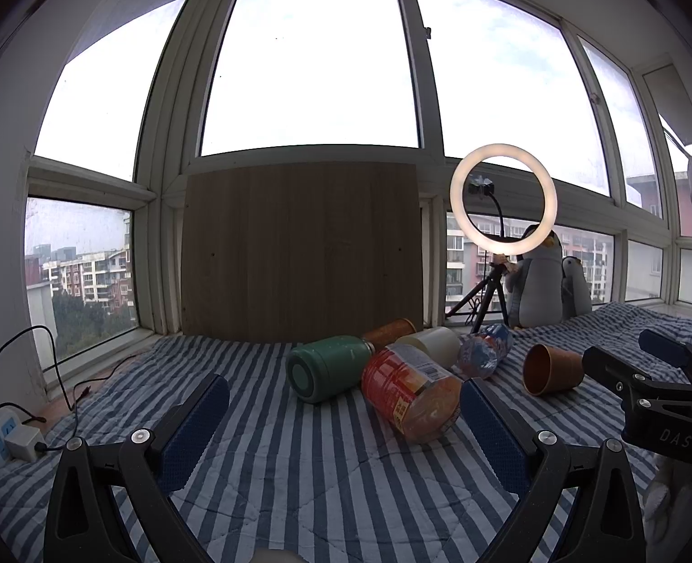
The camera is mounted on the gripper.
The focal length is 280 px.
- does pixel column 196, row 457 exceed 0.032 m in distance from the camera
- Yes.
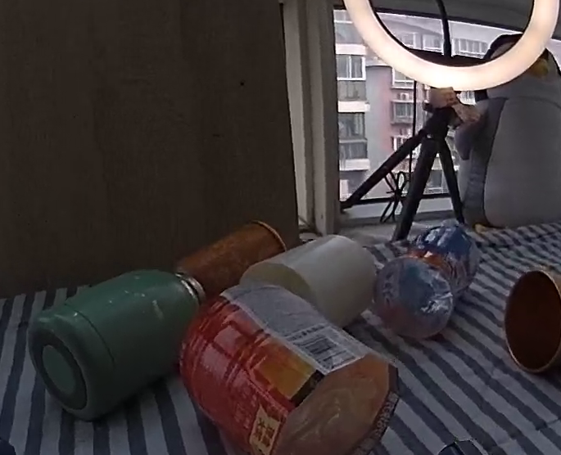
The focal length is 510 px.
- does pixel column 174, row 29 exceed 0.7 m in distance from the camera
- No.
